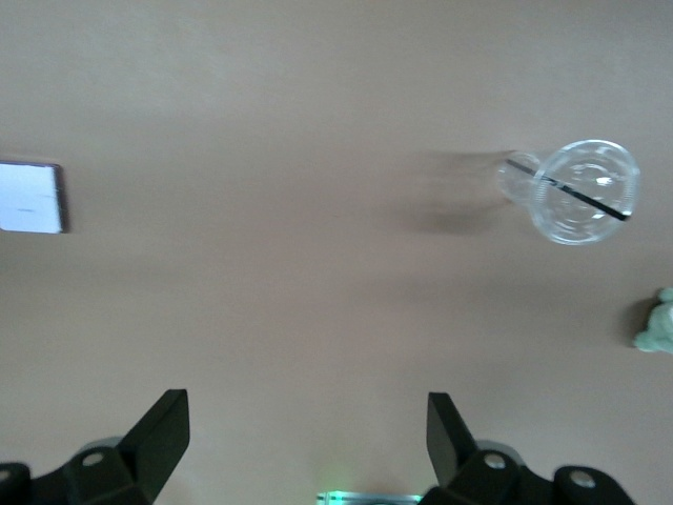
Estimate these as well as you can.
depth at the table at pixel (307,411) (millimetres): 619
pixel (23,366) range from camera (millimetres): 593
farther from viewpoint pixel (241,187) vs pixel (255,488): pixel (255,488)
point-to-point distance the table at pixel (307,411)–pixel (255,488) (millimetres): 179
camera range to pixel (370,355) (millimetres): 588
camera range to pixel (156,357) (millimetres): 588
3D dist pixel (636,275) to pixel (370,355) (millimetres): 381
